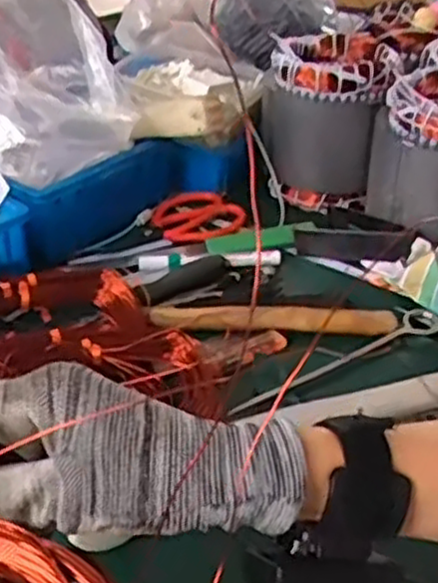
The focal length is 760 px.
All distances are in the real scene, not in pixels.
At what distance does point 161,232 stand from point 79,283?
0.525 feet

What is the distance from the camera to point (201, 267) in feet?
2.379

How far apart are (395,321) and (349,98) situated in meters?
0.248

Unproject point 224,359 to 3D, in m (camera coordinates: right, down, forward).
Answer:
(0.005, 0.056, 0.629)

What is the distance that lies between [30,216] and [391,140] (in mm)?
345

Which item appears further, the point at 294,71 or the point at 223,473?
the point at 294,71

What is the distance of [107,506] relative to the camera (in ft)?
0.938

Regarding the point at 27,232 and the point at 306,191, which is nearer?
the point at 27,232

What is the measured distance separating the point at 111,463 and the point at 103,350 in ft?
1.038

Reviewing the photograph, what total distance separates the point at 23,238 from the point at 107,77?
0.663 ft

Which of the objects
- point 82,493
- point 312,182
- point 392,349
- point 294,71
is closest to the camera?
point 82,493

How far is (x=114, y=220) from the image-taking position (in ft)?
2.726

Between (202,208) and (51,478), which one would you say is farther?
(202,208)

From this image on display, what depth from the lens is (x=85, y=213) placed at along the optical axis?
2.574ft

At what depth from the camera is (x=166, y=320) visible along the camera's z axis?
26.55 inches

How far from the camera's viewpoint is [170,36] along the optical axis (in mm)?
965

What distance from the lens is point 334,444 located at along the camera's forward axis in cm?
30.9

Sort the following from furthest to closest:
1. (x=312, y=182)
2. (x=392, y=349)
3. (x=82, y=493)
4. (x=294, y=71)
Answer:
(x=312, y=182), (x=294, y=71), (x=392, y=349), (x=82, y=493)

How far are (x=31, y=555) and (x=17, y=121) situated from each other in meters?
0.496

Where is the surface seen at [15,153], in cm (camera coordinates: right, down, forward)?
(-18.7, -12.6, 71.6)

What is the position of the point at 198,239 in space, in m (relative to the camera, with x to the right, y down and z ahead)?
(-0.021, -0.053, 0.793)

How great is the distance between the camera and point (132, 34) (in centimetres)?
97.2

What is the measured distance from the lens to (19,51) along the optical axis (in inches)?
35.50
